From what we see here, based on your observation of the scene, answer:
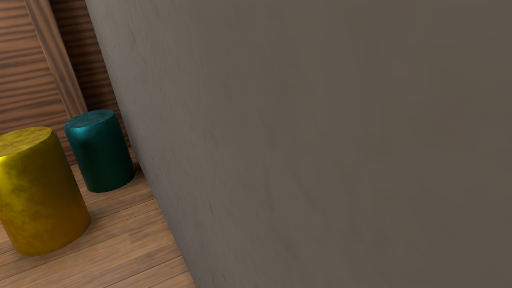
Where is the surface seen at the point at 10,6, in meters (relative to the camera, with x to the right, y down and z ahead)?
(-1.709, -0.957, 2.657)

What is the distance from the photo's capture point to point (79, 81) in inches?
118.42

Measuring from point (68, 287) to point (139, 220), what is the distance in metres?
0.547

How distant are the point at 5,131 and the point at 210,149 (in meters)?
2.900

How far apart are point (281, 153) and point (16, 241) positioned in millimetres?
2289

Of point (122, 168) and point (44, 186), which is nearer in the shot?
point (44, 186)

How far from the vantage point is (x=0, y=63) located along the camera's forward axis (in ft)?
9.001

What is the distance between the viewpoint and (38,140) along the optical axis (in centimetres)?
205.5

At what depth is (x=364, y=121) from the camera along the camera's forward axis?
243 millimetres

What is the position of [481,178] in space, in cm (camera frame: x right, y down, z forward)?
(10.4, 1.6, 17.7)

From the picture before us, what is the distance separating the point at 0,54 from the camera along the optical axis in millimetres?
2725

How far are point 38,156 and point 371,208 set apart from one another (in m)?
2.126

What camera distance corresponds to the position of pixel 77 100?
288.1 cm

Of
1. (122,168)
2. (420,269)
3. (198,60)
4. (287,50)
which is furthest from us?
(122,168)

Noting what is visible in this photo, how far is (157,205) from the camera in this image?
245.9cm

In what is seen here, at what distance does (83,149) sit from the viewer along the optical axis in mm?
2564

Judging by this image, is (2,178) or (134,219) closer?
(2,178)

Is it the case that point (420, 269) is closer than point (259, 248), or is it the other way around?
point (420, 269)

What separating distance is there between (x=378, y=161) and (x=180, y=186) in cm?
98.3

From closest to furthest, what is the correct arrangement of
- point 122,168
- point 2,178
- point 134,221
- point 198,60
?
point 198,60 < point 2,178 < point 134,221 < point 122,168

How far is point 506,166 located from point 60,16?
3203mm

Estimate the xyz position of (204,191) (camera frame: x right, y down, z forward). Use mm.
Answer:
(-112, 103, 828)

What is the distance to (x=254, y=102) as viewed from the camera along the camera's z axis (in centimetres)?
40.3
